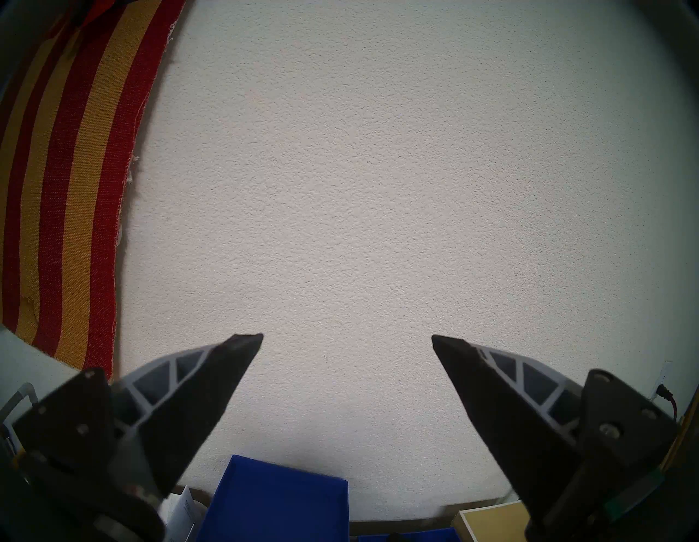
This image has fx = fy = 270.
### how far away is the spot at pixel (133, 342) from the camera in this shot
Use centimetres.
That's 29.5 centimetres.

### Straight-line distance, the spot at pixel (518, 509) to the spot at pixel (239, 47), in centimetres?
Approximately 78.3 centimetres.

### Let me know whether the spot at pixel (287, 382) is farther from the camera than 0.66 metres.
no

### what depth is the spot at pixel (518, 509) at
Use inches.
The camera is 14.1 inches from the spot at pixel (518, 509).

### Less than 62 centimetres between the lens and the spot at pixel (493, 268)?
yes

